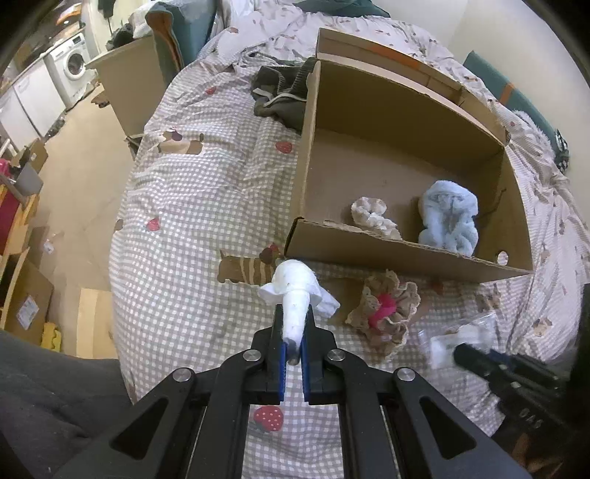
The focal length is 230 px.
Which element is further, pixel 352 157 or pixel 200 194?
pixel 352 157

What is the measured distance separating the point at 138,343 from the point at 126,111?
899 mm

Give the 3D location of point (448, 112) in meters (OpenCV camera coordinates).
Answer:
(0.183, -0.162, 0.182)

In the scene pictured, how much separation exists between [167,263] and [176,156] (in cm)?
15.5

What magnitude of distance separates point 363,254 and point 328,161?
139 mm

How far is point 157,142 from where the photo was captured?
260 millimetres

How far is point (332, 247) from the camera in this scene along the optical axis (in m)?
0.162

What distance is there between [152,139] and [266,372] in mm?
348

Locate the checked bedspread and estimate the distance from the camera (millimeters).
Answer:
[192, 221], 219 millimeters

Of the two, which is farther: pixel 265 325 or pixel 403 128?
pixel 403 128

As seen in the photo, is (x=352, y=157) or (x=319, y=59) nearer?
(x=319, y=59)

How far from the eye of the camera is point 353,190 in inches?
9.73

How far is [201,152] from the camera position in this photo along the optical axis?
260mm

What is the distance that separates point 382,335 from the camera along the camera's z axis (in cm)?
17.7

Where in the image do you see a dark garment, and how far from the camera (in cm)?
(284, 92), 30.4 cm

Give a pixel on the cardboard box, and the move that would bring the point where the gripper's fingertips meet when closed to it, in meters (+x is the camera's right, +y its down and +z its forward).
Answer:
(387, 254), offset (0.071, -0.032, 0.029)

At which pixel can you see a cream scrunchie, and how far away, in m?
(372,217), 0.213 m

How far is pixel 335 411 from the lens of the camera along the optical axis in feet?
0.470

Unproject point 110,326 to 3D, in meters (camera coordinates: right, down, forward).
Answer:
(-0.502, 0.210, 0.452)

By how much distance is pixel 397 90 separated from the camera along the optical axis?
0.180 m

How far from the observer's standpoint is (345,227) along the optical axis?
12.6cm

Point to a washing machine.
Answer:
(74, 63)
